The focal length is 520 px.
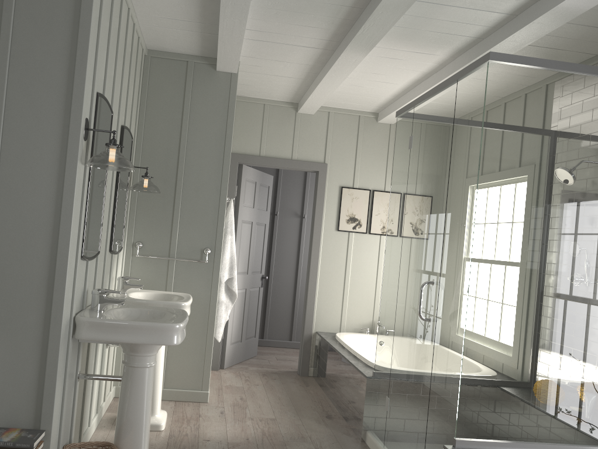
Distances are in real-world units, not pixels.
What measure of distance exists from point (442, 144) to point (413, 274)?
0.78 metres

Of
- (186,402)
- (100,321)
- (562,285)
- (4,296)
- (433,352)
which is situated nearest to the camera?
(4,296)

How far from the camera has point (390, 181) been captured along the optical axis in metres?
5.51

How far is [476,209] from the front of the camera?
2.55 metres

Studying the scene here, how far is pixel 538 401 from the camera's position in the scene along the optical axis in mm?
2595

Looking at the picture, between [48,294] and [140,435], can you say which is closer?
[48,294]

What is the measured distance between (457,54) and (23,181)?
9.73 feet

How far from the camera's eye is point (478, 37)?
136 inches

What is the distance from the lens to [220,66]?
4.07 meters

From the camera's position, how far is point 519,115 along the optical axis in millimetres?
2603

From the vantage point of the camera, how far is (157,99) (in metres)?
4.10

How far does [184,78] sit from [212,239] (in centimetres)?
132

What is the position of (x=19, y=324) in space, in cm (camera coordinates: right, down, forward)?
(-127, 45, 226)

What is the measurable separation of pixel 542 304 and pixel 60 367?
2.32m

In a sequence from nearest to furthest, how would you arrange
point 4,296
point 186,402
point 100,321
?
1. point 4,296
2. point 100,321
3. point 186,402

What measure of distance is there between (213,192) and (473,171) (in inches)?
86.2

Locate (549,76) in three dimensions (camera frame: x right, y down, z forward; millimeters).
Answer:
(1220, -720, 2633)

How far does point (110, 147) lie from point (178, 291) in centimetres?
192

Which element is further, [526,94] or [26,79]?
[526,94]

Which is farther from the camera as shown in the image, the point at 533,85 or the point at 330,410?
the point at 330,410

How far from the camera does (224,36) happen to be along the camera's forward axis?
3.45 m

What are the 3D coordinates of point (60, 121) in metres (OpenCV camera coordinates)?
(-1.09, -0.47, 2.30)

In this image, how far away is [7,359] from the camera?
2.24 m
